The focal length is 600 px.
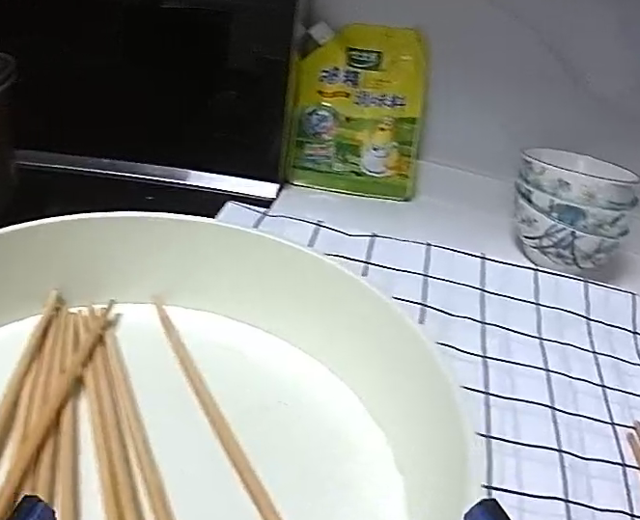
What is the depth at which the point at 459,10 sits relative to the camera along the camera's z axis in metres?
0.55

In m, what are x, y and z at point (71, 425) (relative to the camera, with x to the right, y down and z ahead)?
(-0.114, 0.075, 0.248)

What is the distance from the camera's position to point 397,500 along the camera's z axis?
0.814 ft

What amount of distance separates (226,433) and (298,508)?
0.166 ft

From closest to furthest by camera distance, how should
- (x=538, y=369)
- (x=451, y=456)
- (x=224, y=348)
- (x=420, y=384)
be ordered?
(x=451, y=456) < (x=420, y=384) < (x=224, y=348) < (x=538, y=369)

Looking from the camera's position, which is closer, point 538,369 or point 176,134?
point 538,369

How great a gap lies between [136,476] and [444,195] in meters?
0.47

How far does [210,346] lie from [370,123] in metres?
0.34

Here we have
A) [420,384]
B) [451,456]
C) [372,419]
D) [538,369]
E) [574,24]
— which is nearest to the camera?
[451,456]

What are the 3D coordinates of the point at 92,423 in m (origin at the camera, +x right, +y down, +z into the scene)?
(-0.107, 0.075, 0.255)

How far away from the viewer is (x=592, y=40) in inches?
20.86

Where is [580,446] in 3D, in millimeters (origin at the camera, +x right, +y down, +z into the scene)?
(165, 109, 329)

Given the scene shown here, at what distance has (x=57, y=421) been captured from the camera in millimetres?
249

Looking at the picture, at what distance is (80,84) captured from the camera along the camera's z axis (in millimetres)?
554

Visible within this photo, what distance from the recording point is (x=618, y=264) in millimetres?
576

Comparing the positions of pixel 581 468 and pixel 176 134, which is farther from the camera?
pixel 176 134

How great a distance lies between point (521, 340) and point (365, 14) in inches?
13.89

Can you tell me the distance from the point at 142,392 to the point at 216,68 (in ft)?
1.15

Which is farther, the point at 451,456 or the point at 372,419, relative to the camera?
the point at 372,419

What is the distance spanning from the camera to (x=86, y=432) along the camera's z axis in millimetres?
251

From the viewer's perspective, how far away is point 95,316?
1.039ft

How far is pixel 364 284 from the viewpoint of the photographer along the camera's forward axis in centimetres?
29.4

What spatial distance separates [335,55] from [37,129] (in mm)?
325
